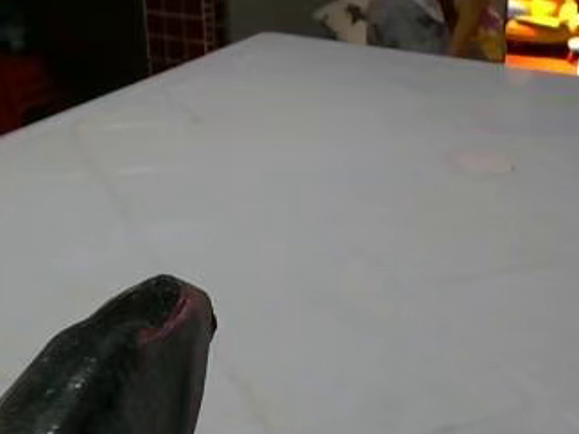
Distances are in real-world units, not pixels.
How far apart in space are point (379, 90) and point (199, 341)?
776 mm

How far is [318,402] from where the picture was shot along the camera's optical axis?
0.977ft

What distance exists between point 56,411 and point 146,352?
1.2 cm

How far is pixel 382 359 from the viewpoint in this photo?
325mm

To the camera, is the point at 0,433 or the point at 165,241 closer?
the point at 0,433

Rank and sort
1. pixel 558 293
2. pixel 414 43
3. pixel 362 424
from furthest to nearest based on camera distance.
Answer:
1. pixel 414 43
2. pixel 558 293
3. pixel 362 424

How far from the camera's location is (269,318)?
0.359 meters

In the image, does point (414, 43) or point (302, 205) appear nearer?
point (302, 205)

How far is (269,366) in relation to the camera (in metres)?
0.322

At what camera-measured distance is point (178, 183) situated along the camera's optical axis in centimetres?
52.0

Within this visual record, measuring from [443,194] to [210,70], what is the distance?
45.7cm

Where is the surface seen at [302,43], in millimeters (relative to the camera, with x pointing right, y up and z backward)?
(18, 227, -979)

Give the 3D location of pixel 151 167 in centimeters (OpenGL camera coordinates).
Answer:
(-9.9, 3.5, -55.0)

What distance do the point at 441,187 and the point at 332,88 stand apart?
355mm

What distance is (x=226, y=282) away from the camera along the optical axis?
394 mm

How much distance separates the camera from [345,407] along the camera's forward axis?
29.5 centimetres

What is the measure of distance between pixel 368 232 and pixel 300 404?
0.173 metres

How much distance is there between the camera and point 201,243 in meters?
0.437

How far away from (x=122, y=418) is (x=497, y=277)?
351mm

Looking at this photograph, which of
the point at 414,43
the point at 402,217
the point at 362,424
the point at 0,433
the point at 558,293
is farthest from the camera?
the point at 414,43

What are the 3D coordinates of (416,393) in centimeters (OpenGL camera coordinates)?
(5.4, -7.5, -30.2)

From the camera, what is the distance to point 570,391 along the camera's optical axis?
0.299 metres

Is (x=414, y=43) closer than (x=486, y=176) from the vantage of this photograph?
No
